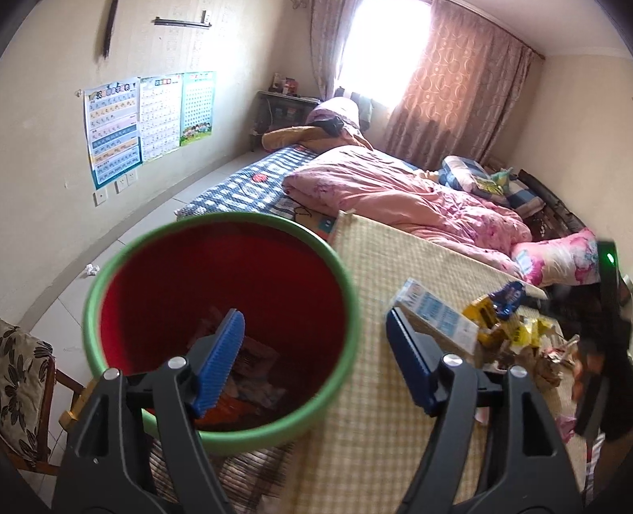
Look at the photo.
Can you tell how far point (438, 264) is from the camera?
Point (438, 264) lies at roughly 374 millimeters from the camera.
Quick one: depth of the bucket near (118, 269)?
The range from the camera to the bucket near (118, 269) is 171 millimeters.
